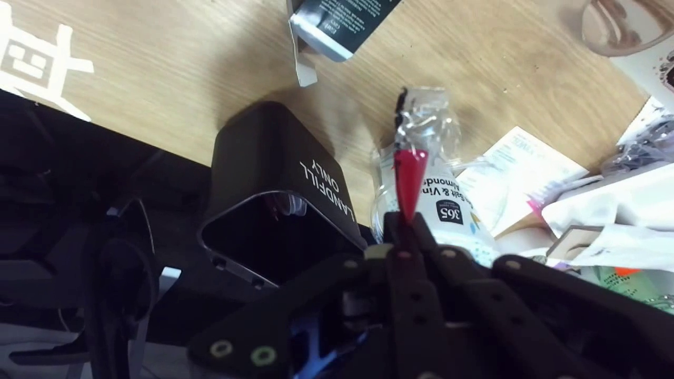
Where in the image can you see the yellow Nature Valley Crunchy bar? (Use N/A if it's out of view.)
N/A
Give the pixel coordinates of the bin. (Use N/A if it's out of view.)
[263, 140]
